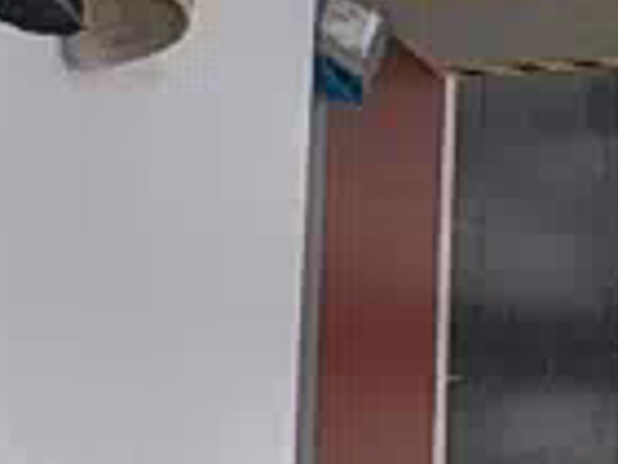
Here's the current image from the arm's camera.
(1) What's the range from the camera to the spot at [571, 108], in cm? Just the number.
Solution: 502.6
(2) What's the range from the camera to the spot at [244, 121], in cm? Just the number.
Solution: 56.3
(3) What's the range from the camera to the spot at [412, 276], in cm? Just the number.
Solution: 292.7
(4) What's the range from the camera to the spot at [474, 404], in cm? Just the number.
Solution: 343.5
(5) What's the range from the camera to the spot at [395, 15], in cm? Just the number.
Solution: 268.9
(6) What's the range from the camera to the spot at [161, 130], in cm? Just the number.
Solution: 49.5
